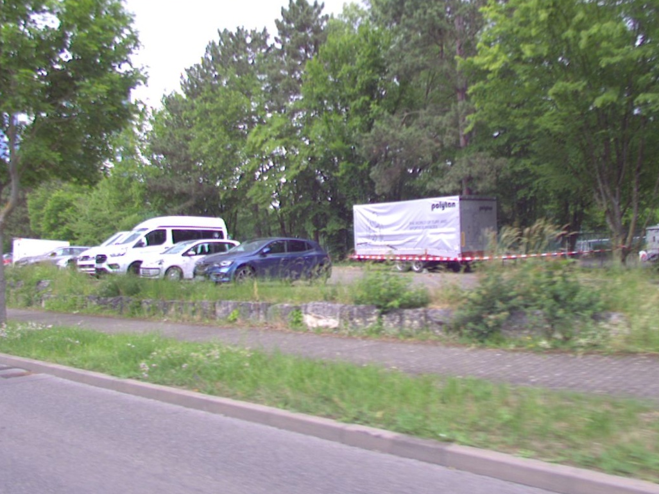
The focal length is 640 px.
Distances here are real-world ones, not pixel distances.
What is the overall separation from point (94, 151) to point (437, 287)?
11.4 metres

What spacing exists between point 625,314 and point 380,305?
3.92 meters

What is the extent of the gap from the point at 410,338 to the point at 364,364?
220 centimetres

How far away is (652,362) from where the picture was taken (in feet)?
23.8

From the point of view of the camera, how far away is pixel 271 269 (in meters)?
15.1

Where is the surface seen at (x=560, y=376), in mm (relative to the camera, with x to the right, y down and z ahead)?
(2537, 1390, 6931)

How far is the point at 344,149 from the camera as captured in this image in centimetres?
3255

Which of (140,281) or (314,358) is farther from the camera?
(140,281)

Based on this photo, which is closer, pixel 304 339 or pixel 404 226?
pixel 304 339

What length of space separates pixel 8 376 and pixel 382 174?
20.1 metres

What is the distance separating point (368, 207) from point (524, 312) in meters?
20.3

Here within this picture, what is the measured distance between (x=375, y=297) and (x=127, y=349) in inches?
172

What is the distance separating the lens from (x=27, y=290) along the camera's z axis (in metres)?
24.4

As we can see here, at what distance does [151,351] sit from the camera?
31.2ft

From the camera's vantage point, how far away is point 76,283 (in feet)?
72.4

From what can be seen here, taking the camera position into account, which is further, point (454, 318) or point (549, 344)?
point (454, 318)

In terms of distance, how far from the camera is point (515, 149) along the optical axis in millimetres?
29047

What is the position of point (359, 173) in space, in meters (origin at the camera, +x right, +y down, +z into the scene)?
(1.67, -4.02, 36.05)

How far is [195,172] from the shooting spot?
39662 millimetres

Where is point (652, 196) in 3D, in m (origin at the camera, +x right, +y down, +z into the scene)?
(13.34, -2.03, 26.17)

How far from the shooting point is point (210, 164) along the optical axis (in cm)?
3810

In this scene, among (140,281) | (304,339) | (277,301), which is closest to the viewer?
(304,339)

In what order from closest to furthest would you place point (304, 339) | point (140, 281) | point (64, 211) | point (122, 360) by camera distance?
point (122, 360) → point (304, 339) → point (140, 281) → point (64, 211)
